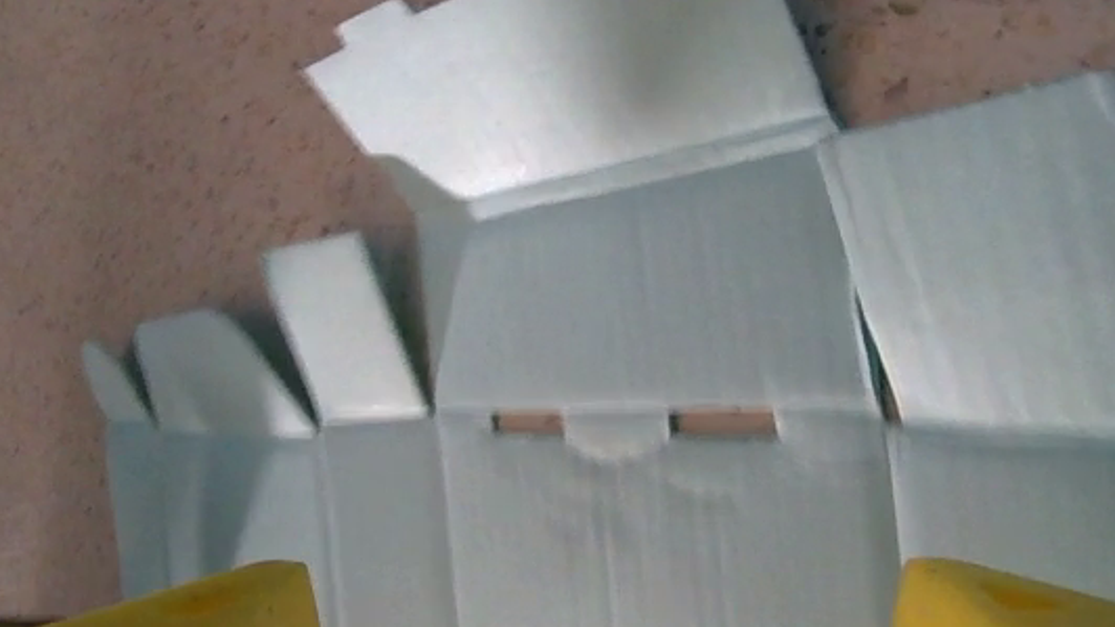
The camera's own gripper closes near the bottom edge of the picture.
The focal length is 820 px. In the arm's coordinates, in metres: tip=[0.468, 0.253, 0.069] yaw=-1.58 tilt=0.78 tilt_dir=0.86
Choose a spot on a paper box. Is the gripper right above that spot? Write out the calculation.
Paper box: at (602, 565)
Spot straight below the gripper: (789, 510)
Offset right in the image: about -0.039 m
Offset up in the image: about -0.015 m
Image right, in the arm's axes = (cos(yaw), sin(yaw)) = (cos(-1.58), sin(-1.58)) = (-0.009, -1.000)
Image up, in the arm's axes = (-sin(yaw), cos(yaw)) = (1.000, -0.009)
Move = offset right * image right + offset up * image up = -0.039 * (-0.009, -1.000) + (-0.015) * (1.000, -0.009) = (-0.015, 0.039) m
Target = tip + move = (0.468, 0.253) + (-0.015, 0.039) = (0.453, 0.292) m
Length of the move = sqrt((-0.015)^2 + 0.039^2) = 0.042 m
Lined up (within 0.02 m)? 0.042 >= 0.02, so no
